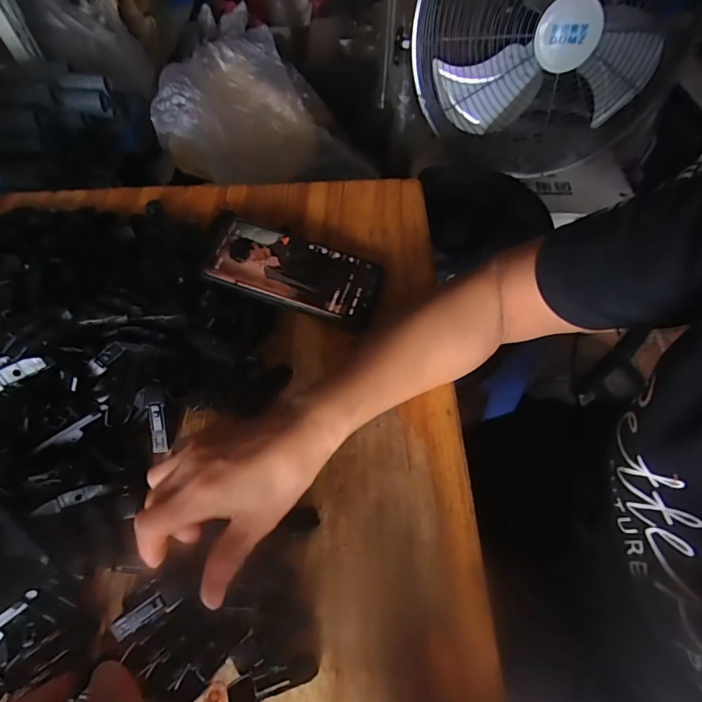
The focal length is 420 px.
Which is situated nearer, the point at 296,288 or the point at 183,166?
the point at 296,288

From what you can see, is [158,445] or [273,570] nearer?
[273,570]

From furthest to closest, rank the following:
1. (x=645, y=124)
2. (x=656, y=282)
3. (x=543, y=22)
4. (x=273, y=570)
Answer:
(x=645, y=124) → (x=543, y=22) → (x=273, y=570) → (x=656, y=282)

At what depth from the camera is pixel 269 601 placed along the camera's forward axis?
266 millimetres

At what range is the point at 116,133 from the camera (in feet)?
3.461

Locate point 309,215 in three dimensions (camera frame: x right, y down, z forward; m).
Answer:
(-0.047, -0.149, 0.471)

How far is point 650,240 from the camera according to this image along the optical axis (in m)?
0.241

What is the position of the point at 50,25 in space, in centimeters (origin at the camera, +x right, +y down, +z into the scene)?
(-63.7, -68.5, 91.0)

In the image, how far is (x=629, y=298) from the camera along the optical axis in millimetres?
261

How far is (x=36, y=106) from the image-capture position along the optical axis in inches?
27.29

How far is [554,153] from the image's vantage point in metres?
0.907

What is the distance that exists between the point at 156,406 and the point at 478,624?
0.274 meters

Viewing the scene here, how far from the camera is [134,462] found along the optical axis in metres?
0.313

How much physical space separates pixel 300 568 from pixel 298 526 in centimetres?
2.6

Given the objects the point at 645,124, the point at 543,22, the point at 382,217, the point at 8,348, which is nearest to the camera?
the point at 8,348

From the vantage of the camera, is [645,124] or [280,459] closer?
[280,459]

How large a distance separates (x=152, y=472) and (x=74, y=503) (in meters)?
0.069

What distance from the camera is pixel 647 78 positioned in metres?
0.737

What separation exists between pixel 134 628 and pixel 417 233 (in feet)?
1.361

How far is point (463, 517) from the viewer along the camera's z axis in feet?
0.971

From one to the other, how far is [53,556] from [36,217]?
14.83 inches

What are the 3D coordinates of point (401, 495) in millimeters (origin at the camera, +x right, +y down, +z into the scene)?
(36, 105, 304)

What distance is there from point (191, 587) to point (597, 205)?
0.902 meters
